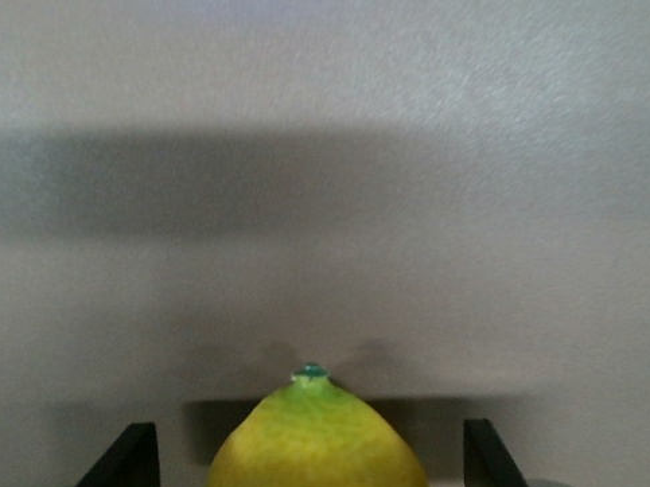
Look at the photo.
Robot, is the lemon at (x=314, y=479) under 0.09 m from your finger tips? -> yes
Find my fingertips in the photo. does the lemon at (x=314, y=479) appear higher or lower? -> lower
